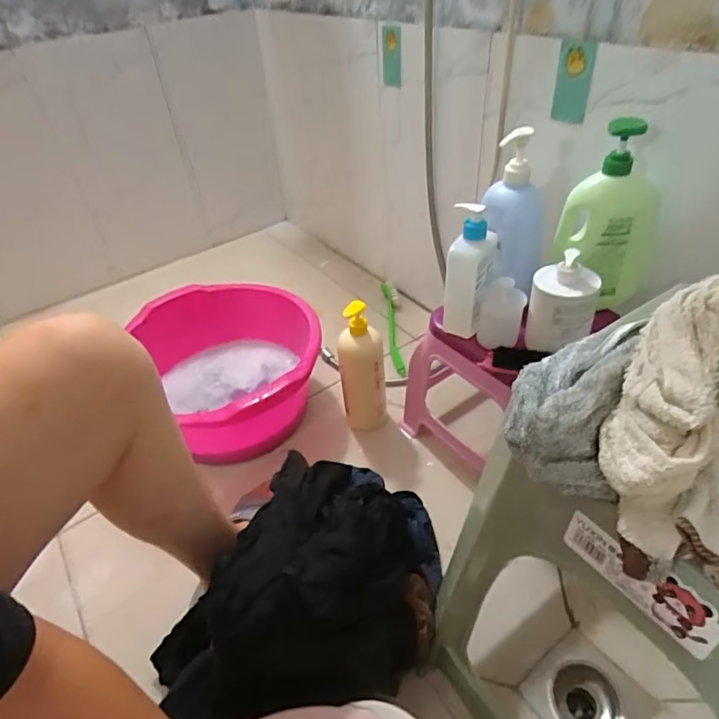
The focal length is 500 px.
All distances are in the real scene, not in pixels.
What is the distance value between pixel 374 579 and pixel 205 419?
384 millimetres

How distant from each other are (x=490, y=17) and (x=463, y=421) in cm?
71.2

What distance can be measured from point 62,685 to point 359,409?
68.6 cm

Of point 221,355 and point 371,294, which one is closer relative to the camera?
point 221,355

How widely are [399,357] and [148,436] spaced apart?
762mm

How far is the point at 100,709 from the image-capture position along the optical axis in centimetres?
33.3

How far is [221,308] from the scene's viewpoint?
104.3 cm

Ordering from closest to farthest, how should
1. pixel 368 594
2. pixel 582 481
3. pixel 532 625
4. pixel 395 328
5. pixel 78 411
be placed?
pixel 582 481 < pixel 78 411 < pixel 368 594 < pixel 532 625 < pixel 395 328

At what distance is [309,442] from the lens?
3.316 ft

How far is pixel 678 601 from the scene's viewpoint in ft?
0.89

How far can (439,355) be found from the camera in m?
0.81

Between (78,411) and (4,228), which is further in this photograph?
(4,228)

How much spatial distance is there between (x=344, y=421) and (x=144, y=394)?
57.5cm

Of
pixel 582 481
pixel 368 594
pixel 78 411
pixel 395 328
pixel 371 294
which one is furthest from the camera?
pixel 371 294

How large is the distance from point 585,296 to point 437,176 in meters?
0.58

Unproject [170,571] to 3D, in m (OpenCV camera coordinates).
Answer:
(-0.301, 0.338, 0.801)

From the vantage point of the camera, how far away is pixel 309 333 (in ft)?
3.45

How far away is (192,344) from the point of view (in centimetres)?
106.9

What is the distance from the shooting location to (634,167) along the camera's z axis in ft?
2.14

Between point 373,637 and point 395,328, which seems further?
point 395,328

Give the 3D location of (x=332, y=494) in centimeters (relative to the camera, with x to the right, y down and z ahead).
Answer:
(-3.3, 16.6, 61.8)

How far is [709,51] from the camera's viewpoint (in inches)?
22.49

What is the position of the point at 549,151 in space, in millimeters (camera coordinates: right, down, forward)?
(301, -329, 797)
